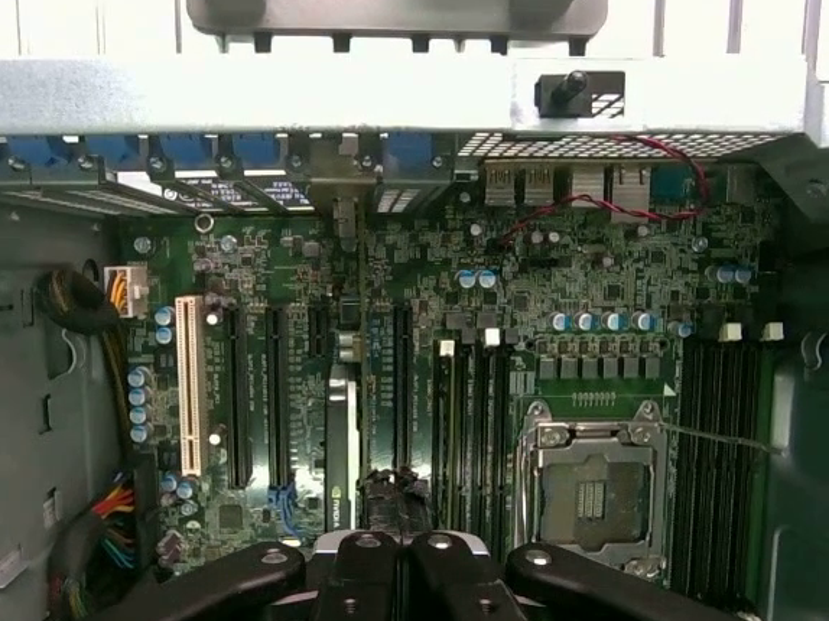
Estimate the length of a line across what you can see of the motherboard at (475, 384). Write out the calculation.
Actual span: about 27.2 cm
Edge pixels: (131, 404), (683, 373)
Span in the image = sqrt((683 - 131)^2 + (404 - 373)^2) = 553 px
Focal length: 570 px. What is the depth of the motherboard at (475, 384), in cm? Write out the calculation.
Depth = focal length * actual span / span in the image = 570 * 27.2 / 553 = 28.0 cm
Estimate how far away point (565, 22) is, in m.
0.280
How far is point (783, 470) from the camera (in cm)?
28.1
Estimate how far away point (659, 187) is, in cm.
26.5
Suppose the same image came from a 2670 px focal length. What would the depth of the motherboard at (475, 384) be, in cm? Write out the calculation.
Depth = focal length * actual span / span in the image = 2670 * 27.2 / 553 = 131.3 cm
